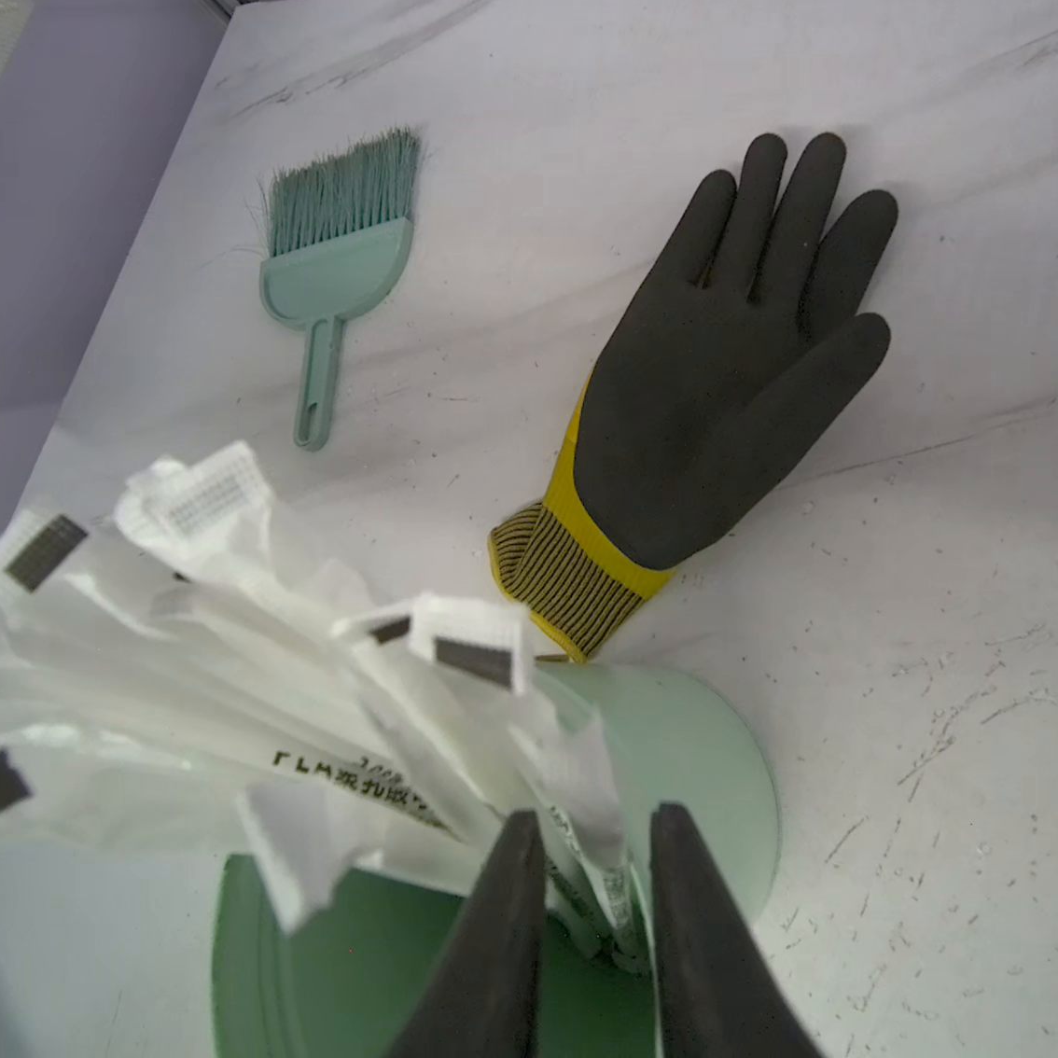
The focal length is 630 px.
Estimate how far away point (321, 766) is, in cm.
9.9
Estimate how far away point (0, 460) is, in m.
0.486
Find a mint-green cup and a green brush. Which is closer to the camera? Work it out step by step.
Mint-green cup: pixel (313, 994), depth ≈ 14.5 cm
Green brush: pixel (338, 204), depth ≈ 41.0 cm
Depths: 14.5 < 41.0
Answer: mint-green cup
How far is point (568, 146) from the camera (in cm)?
35.9
